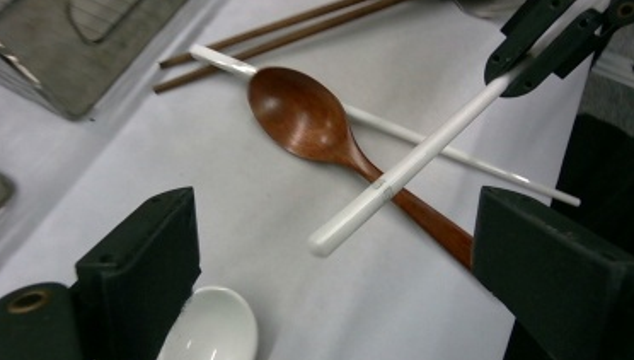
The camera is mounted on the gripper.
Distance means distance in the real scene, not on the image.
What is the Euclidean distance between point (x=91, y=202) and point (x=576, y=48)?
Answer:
It comes to 240 mm.
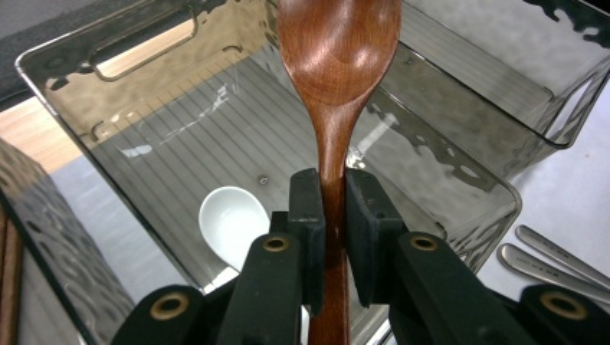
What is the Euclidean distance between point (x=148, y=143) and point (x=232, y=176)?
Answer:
It comes to 73 mm.
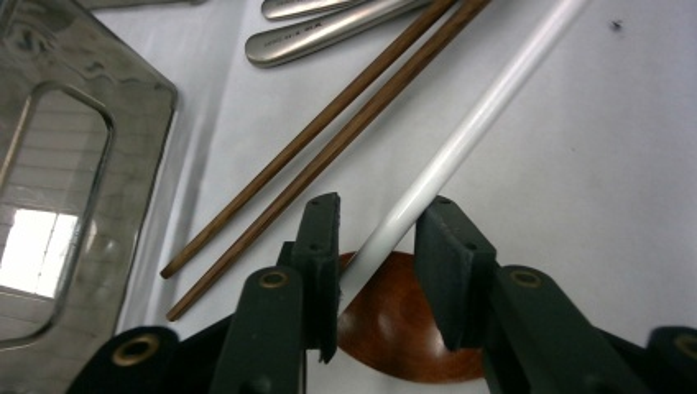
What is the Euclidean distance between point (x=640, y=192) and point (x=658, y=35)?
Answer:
It comes to 66 mm.
